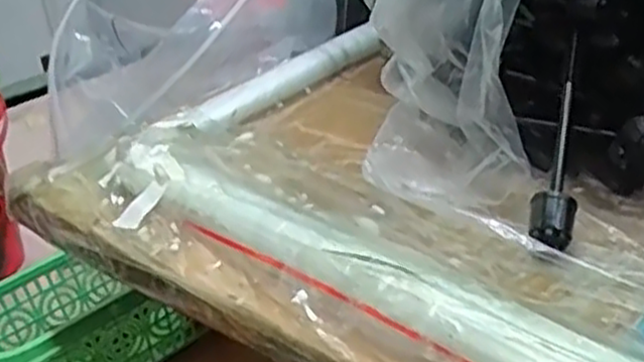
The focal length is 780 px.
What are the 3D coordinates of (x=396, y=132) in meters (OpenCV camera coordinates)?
(0.032, -0.020, 0.329)

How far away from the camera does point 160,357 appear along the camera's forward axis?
1.439 ft

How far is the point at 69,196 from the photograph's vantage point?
0.348 metres

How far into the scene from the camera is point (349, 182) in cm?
32.4

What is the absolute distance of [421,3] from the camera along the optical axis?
0.967 feet

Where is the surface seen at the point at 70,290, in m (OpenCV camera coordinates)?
(-0.152, 0.066, 0.472)

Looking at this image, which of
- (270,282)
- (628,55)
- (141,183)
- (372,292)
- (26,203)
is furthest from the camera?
(26,203)

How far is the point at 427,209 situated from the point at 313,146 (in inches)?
3.15

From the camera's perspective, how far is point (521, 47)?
0.332 metres

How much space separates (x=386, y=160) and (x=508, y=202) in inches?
2.08

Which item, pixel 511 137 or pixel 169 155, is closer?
pixel 511 137

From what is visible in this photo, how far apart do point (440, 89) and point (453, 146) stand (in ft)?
0.131

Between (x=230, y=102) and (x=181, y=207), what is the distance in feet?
0.322

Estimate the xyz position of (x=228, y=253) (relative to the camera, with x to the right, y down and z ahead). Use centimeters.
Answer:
(-3.4, 2.6, 28.0)

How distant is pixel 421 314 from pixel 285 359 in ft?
0.165

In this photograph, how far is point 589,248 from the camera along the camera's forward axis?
0.866 ft

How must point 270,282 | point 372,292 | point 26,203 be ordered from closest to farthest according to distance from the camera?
point 372,292
point 270,282
point 26,203

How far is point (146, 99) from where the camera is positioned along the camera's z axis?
17.97 inches

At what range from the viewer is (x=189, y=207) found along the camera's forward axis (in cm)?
30.4

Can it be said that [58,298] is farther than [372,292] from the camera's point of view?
Yes

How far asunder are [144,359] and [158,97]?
0.149m

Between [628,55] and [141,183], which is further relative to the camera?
[141,183]

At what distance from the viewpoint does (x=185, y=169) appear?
12.88 inches
